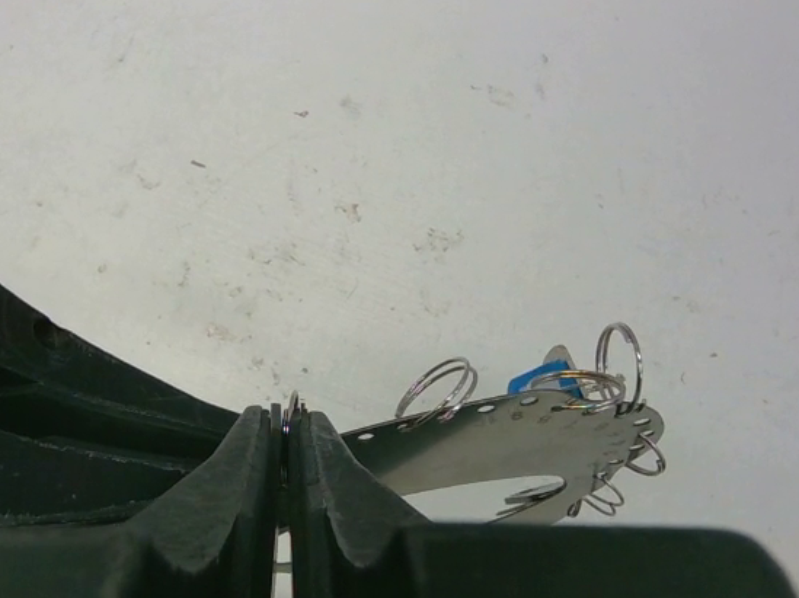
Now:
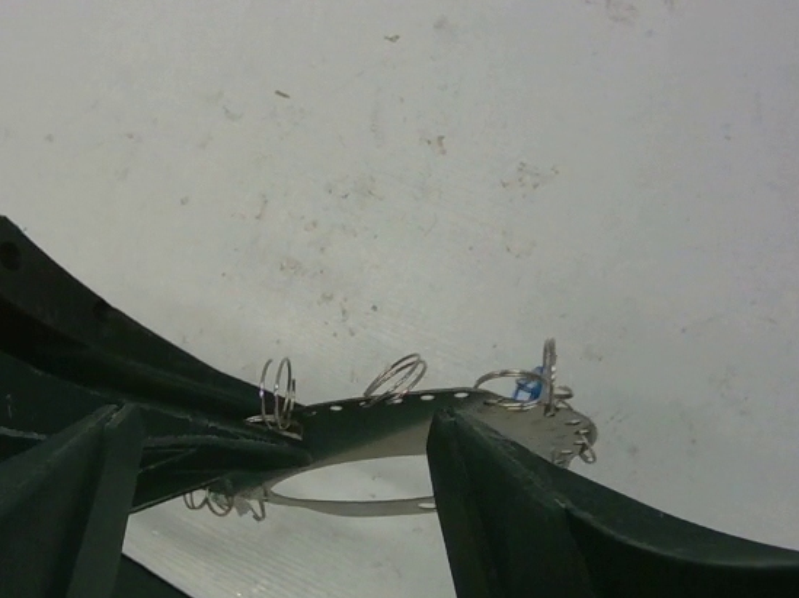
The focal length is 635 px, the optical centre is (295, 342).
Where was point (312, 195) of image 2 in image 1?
[234, 262]
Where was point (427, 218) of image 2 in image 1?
[348, 282]
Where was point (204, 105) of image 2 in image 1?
[118, 173]
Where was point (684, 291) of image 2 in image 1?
[582, 341]
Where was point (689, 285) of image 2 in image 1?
[585, 336]
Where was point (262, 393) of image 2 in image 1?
moved
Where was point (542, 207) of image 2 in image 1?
[452, 269]
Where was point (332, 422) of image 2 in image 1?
moved
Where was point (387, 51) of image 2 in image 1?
[298, 125]
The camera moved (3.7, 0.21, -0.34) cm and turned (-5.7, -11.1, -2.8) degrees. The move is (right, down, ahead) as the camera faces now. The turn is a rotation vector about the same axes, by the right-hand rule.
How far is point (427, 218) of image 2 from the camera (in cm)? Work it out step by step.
Same point in image 1: (348, 282)
Lens distortion: small
Without the rotation = (348, 282) rotated by (5.7, 11.1, 2.8) degrees = (482, 220)
Disparity in x = 482 - 427 = 55 px
Pixels from centre = 482 - 295 = 187 px
Depth = (focal length · move right - pixels from centre · move ahead) / disparity = (635 · 3.7 - 187 · (-0.34)) / 55 = (2349.5 - (-63.58)) / 55 = 2413.08 / 55 = 43.9 cm
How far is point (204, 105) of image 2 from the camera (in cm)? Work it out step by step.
Same point in image 1: (118, 173)
Lens distortion: small
Without the rotation = (118, 173) rotated by (5.7, 11.1, 2.8) degrees = (252, 105)
Disparity in x = 252 - 204 = 48 px
Pixels from centre = 252 - 295 = -43 px
Depth = (focal length · move right - pixels from centre · move ahead) / disparity = (635 · 3.7 - (-43) · (-0.34)) / 48 = (2349.5 - 14.62) / 48 = 2334.88 / 48 = 48.6 cm
